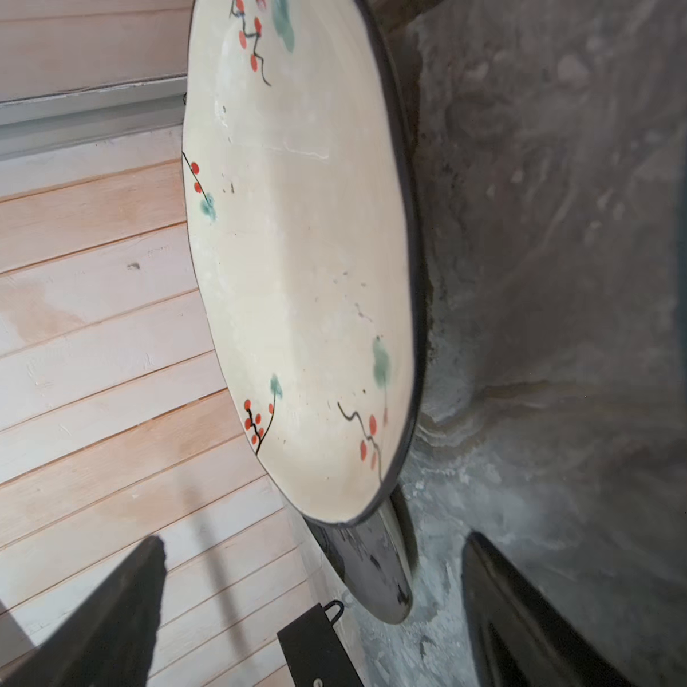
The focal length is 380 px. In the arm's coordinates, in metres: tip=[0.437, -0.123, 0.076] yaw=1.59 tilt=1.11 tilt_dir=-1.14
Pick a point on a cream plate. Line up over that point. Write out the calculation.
Cream plate: at (299, 268)
Spot straight below the gripper: (485, 440)
Offset right in the picture ≈ -0.087 m
Offset up in the picture ≈ 0.008 m
Picture right, in the arm's axes = (cos(yaw), sin(yaw)) = (cos(1.59), sin(1.59)) = (-0.019, 1.000)
Picture up, in the arm's axes = (-sin(yaw), cos(yaw)) = (-1.000, -0.019)
Move = offset right × picture right + offset up × picture up = -0.087 × (-0.019, 1.000) + 0.008 × (-1.000, -0.019) = (-0.006, -0.087) m
Target = tip + move = (0.437, -0.123) + (-0.006, -0.087) = (0.431, -0.210) m
Distance to move = √((-0.006)² + (-0.087)²) = 0.087 m
Lined up before the move (within 0.02 m)? 0.087 ≥ 0.02, so no
